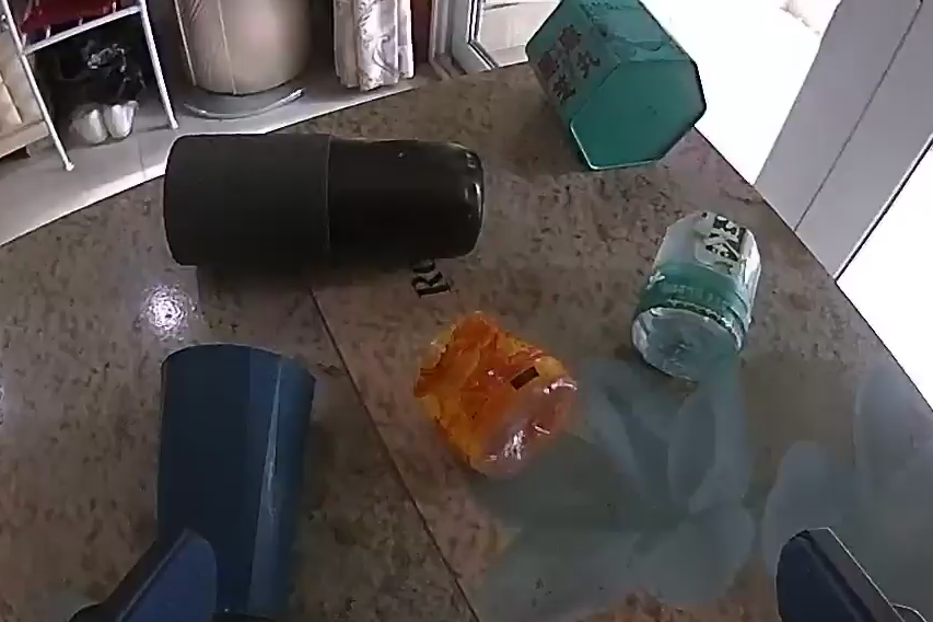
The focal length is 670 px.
straight-line distance the dark blue cup seen at (x=237, y=407) to the black cylinder seen at (x=244, y=199) (cm)	12.3
the black cylinder seen at (x=244, y=199) grip opening (cm)	7.4
the black cylinder seen at (x=244, y=199) camera range (cm)	33.2
